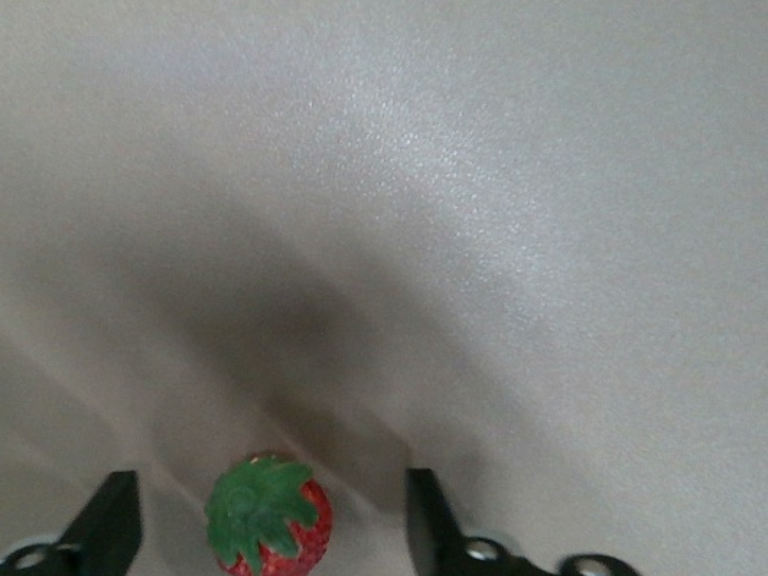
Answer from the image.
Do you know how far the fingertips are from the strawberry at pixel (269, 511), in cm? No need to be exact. 3 cm
